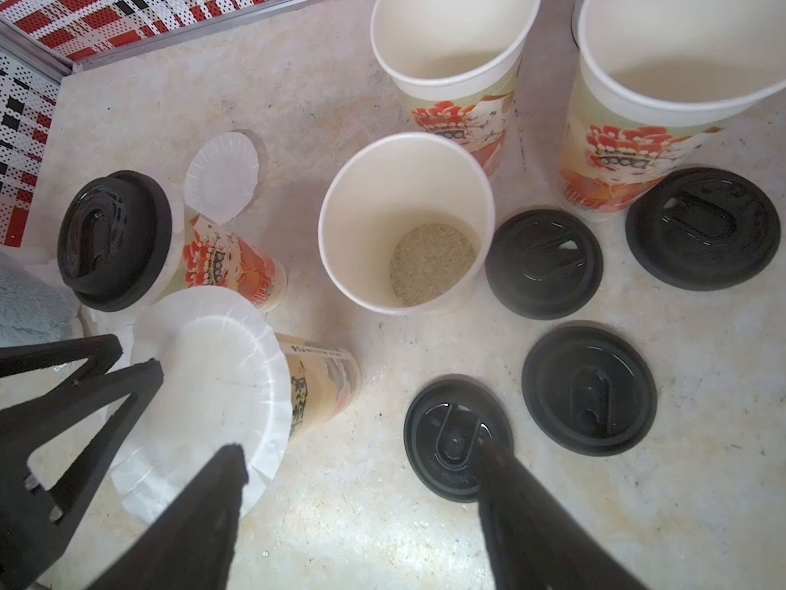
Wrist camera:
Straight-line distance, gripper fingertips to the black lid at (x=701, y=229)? 0.313m
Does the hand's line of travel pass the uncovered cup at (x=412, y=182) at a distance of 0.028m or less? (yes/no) no
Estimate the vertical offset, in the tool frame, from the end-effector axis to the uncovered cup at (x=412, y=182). up by 0.040m
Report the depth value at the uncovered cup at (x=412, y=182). 0.216m
